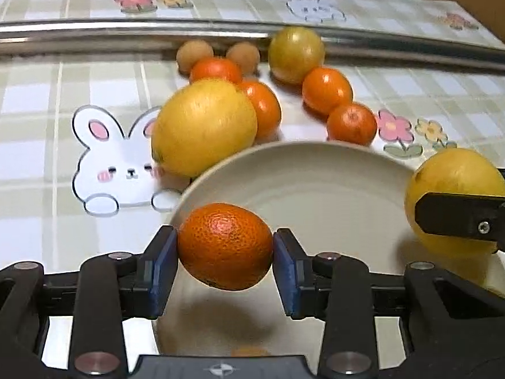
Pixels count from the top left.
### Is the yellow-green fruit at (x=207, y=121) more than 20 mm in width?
yes

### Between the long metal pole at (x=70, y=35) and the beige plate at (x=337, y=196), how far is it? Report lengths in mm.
227 mm

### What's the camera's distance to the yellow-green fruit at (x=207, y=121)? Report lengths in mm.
223 mm

